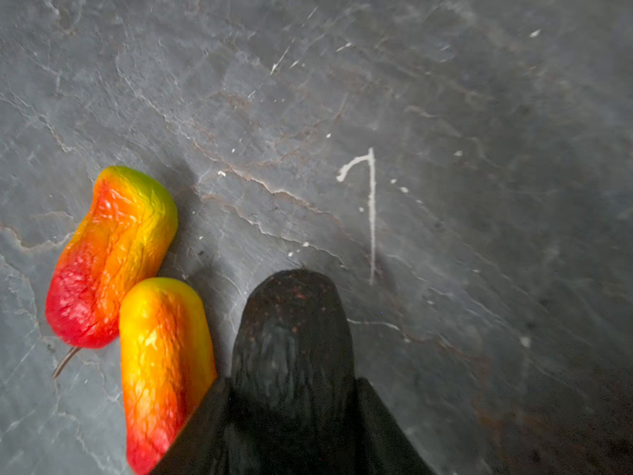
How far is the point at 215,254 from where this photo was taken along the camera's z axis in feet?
0.469

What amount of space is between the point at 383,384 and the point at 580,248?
0.114 m

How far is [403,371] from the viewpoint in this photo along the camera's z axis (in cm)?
13.4

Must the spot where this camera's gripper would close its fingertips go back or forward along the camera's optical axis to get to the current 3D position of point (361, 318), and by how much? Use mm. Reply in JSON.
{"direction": "forward", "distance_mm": 43}

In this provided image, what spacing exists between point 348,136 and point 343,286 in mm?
77

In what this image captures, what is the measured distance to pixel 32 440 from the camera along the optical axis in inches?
5.21

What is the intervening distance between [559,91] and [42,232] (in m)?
0.299

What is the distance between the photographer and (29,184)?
0.151 m

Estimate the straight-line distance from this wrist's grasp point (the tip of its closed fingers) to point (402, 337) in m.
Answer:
0.065

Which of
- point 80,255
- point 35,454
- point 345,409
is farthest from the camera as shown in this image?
point 35,454

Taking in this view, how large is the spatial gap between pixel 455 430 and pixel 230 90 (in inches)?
8.05

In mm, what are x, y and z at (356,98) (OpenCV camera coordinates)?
(22, -73, 152)

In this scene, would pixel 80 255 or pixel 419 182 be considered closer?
pixel 80 255

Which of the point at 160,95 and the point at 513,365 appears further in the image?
the point at 160,95

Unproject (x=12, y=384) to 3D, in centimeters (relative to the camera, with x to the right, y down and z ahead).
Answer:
(-17.0, 7.7, 13.6)

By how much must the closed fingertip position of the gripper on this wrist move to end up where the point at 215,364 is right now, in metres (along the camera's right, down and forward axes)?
(-0.045, 0.012, 0.041)

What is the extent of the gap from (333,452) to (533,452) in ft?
0.364

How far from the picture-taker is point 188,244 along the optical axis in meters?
0.144

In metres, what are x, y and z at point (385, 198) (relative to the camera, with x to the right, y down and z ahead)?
(0.036, -0.019, 0.145)

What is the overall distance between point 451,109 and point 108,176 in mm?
175

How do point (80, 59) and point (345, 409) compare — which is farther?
point (80, 59)

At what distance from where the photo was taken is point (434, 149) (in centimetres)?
14.7

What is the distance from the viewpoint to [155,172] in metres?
0.150

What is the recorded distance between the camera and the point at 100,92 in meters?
0.157

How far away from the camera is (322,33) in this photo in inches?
6.21

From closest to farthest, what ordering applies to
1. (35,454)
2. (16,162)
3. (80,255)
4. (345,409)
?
(345,409) < (80,255) < (35,454) < (16,162)

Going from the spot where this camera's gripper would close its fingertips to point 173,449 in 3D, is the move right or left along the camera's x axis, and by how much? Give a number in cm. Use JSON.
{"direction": "left", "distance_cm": 2.3}
